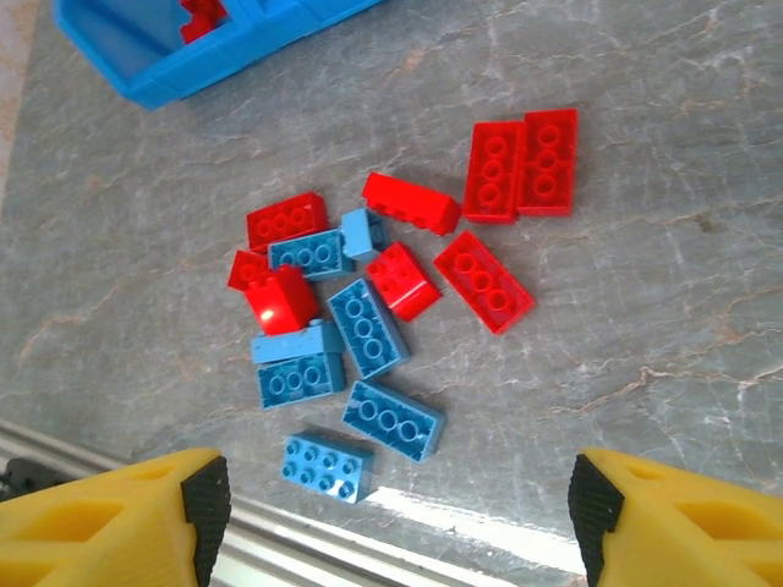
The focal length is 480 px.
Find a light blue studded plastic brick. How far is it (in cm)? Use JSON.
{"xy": [335, 470], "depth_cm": 33.3}
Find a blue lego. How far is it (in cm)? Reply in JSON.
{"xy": [393, 418], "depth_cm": 32.5}
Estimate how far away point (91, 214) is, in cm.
51.0
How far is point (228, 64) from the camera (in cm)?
40.7
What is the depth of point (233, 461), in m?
0.393
